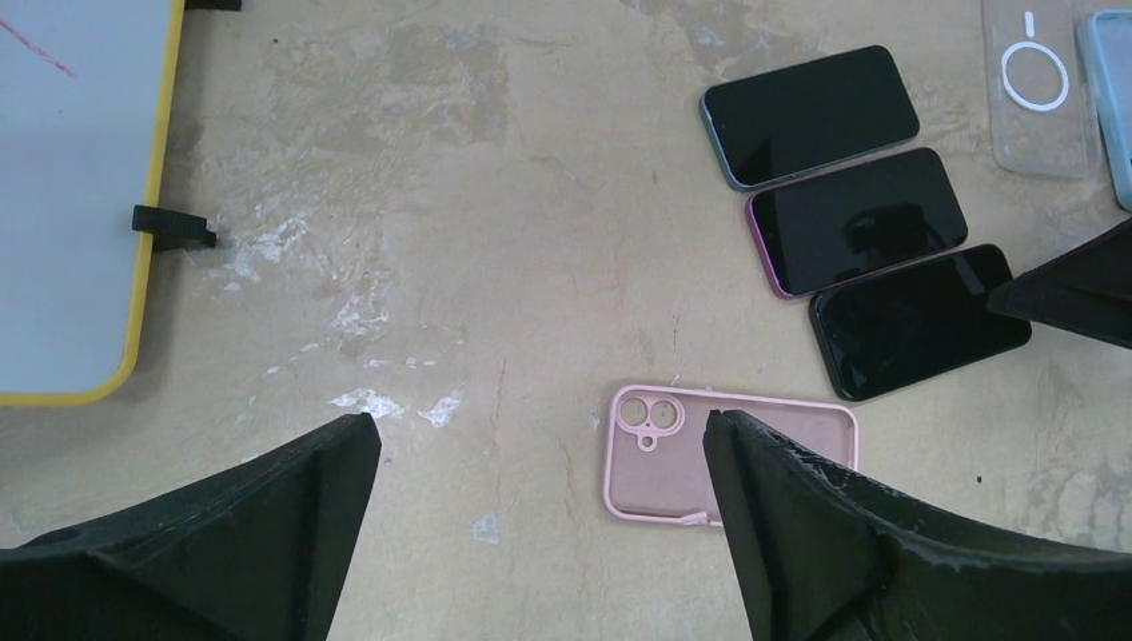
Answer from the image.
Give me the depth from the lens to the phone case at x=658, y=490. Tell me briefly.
I'd say 33.0 cm.
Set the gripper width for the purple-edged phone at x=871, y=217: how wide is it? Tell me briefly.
6.9 cm, roughly.
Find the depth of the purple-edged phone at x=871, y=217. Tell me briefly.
About 36.6 cm.
